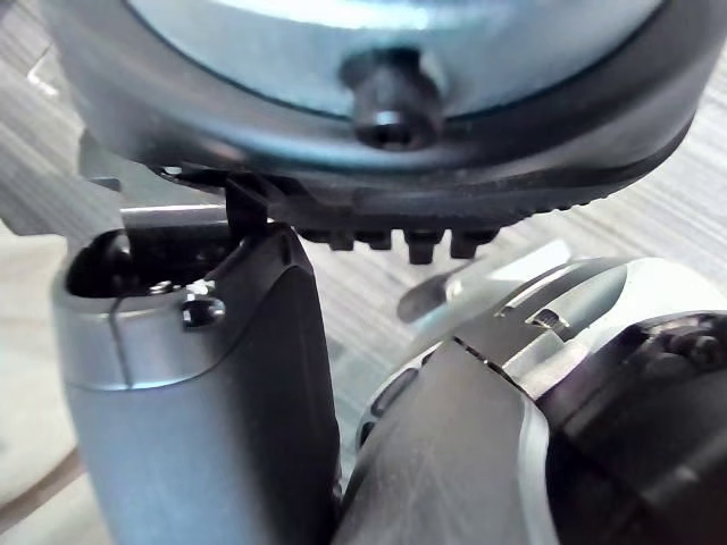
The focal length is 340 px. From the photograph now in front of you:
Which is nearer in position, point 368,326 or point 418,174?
point 418,174

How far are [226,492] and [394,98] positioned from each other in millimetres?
61

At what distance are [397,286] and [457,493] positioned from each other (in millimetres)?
509

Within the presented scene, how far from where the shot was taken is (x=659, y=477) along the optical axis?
0.062m

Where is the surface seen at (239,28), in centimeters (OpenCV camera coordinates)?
(-1.5, -2.9, 4.0)

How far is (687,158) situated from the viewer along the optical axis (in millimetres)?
501

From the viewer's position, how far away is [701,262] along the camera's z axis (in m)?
0.501

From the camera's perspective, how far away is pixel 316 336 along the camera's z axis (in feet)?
0.236

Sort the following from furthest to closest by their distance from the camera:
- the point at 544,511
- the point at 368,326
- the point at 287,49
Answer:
the point at 368,326 > the point at 544,511 > the point at 287,49

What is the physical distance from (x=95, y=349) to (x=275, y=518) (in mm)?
39

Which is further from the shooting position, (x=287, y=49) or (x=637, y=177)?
(x=637, y=177)

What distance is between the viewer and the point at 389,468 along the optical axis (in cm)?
8.1

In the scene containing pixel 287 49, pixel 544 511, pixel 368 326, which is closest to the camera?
pixel 287 49

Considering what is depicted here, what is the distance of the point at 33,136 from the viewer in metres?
0.683

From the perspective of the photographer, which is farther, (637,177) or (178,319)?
(637,177)

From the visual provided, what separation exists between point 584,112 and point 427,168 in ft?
0.076

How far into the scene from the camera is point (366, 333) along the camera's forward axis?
58.6cm

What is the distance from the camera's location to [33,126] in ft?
2.240

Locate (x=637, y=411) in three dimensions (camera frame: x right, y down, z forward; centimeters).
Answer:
(6.0, 3.0, 7.6)

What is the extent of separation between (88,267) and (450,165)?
0.194ft

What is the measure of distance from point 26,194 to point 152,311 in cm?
94.0

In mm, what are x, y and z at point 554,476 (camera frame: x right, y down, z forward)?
(35, 37, 64)

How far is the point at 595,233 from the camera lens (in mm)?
511
